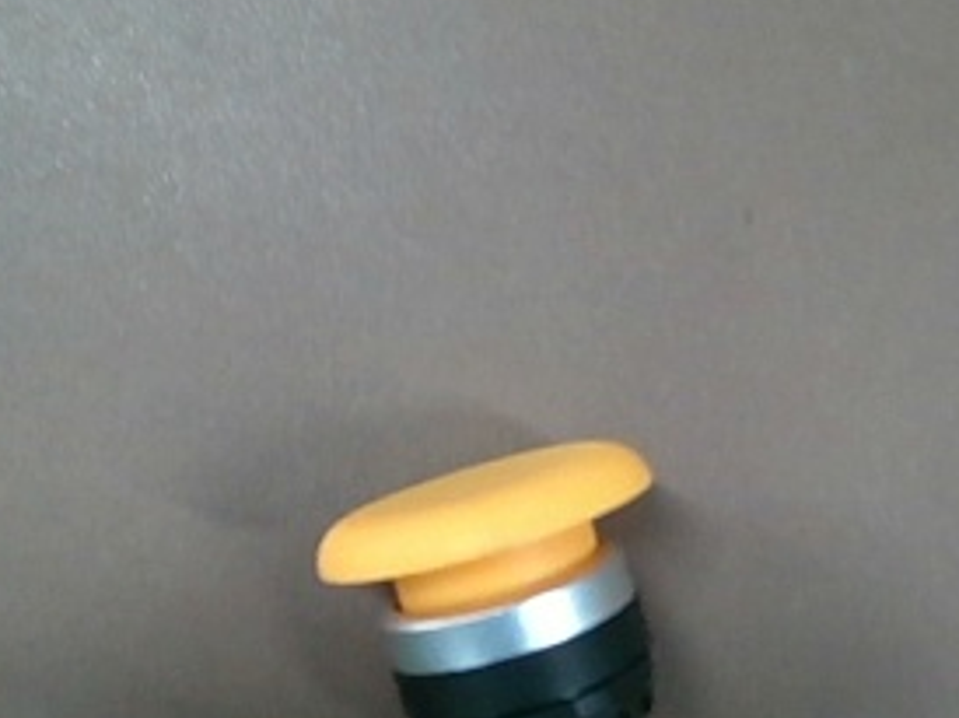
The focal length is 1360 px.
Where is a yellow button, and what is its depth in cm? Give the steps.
Pixel: (491, 534)
Edges: (330, 584), (644, 488)
Apparent size = √((644 − 330)² + (584 − 488)²) = 328 px
Physical size ≈ 3.7 cm
Distance = focal length × physical size ÷ apparent size = 1360 × 3.7 ÷ 328 = 15.3 cm
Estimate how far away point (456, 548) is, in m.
0.146
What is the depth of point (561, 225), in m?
0.174
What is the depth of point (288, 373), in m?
0.175
